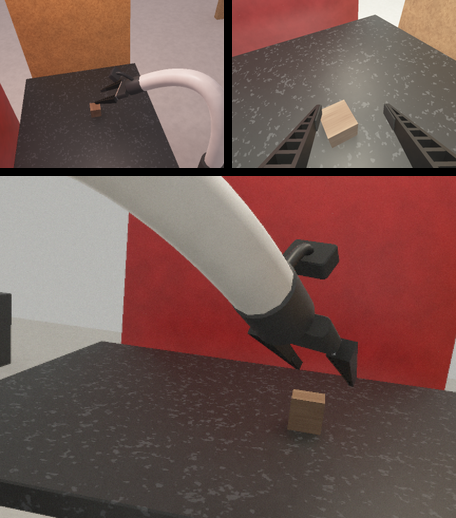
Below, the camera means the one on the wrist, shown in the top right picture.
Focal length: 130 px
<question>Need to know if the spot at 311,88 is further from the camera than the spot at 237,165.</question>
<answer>Yes.</answer>
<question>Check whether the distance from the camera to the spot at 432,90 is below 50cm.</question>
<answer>Yes.</answer>
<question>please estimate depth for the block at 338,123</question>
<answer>The depth of the block at 338,123 is 19.3cm.</answer>
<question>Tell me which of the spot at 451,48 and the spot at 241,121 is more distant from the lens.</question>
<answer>Seen from the camera, of the spot at 451,48 and the spot at 241,121 the further one is the spot at 451,48.</answer>
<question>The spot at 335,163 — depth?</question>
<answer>From the viewpoint of this photo, the spot at 335,163 is 20.2cm away.</answer>
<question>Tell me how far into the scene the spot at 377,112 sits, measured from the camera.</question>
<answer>Relative to the camera, the spot at 377,112 sits at a depth of 25.4cm.</answer>
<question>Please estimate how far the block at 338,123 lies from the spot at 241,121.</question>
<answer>A string stretched from the block at 338,123 to the spot at 241,121 would measure 20.6cm.</answer>
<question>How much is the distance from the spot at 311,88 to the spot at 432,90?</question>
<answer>The spot at 311,88 and the spot at 432,90 sit about 26.8cm from each other.</answer>
